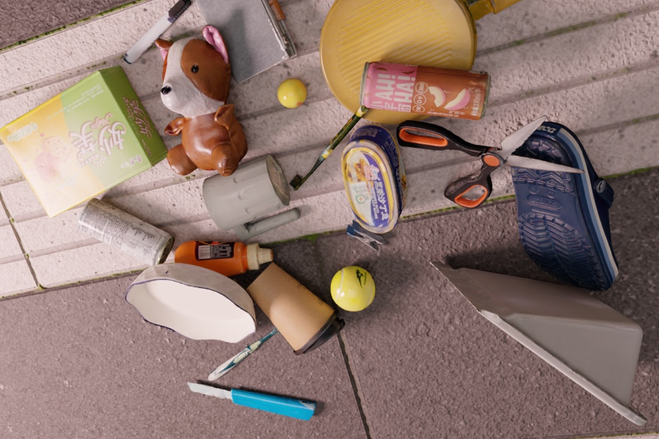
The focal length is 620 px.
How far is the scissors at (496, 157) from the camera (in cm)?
76.0
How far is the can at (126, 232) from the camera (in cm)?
97.3
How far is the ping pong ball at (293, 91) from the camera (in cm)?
84.5
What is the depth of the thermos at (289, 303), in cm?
93.2
